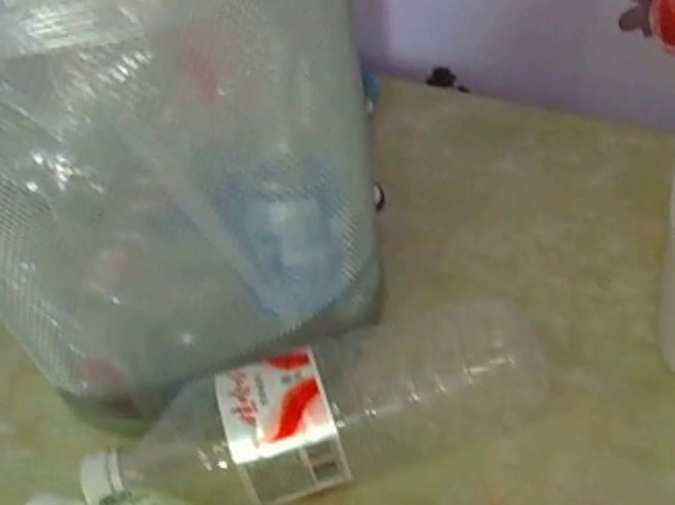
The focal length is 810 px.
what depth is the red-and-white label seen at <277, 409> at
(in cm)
37.2 centimetres
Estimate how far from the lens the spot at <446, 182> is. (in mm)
595 millimetres
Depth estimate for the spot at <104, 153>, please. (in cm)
31.7 centimetres
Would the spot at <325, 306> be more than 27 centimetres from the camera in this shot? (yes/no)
yes
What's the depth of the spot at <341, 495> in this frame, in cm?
39.9 centimetres
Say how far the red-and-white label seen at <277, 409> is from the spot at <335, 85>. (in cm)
15.2 centimetres
